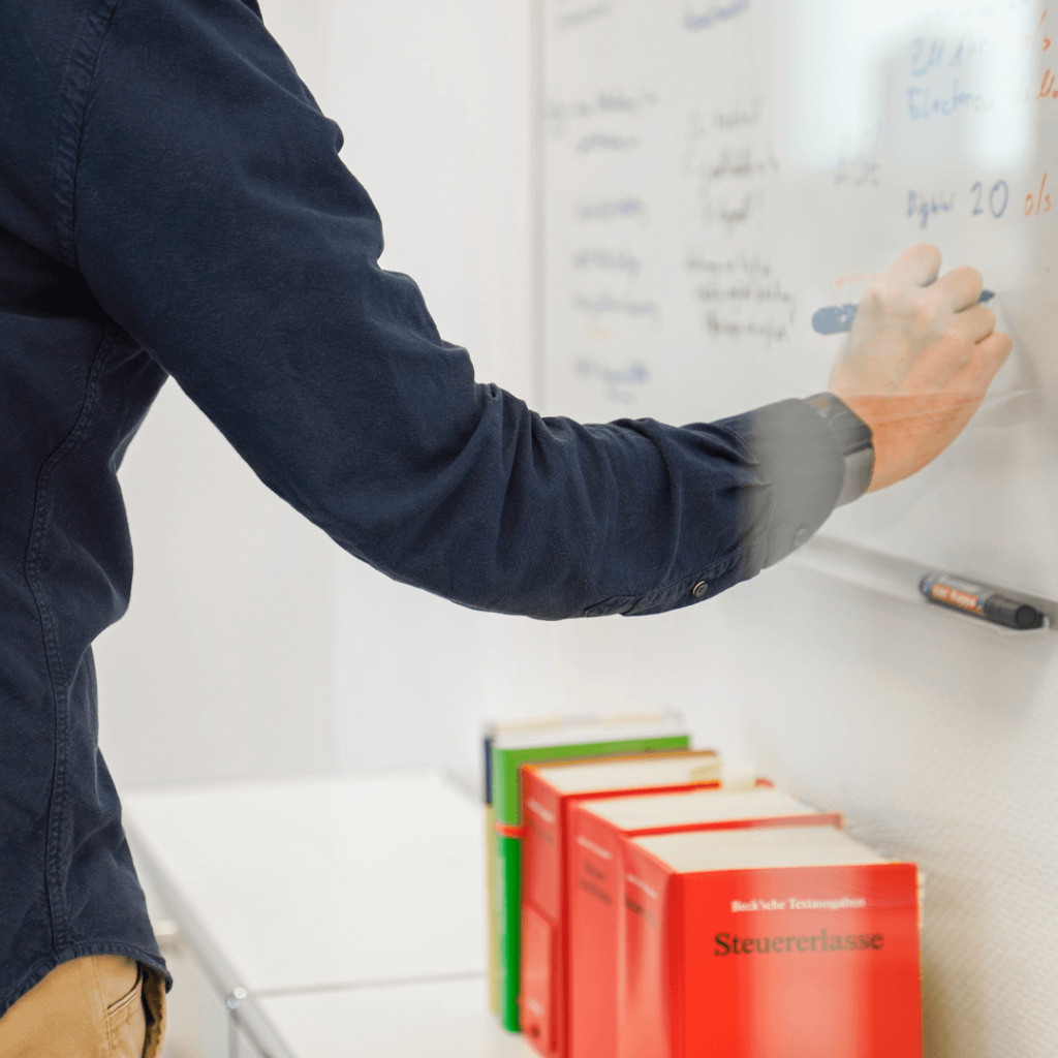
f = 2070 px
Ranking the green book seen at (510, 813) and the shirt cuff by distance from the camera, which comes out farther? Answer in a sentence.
In terms of distance to the camera, between the green book seen at (510, 813) and the shirt cuff the larger belongs to the green book.
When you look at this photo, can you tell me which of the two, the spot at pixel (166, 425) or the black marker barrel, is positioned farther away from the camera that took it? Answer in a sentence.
Between the spot at pixel (166, 425) and the black marker barrel, the one lying at greater depth is the spot at pixel (166, 425).
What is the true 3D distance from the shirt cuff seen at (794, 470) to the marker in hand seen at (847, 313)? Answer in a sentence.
As the crow flies, the shirt cuff seen at (794, 470) to the marker in hand seen at (847, 313) is 0.8 ft.
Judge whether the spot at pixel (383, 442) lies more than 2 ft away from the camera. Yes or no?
yes
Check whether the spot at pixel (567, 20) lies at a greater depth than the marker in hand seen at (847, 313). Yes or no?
yes
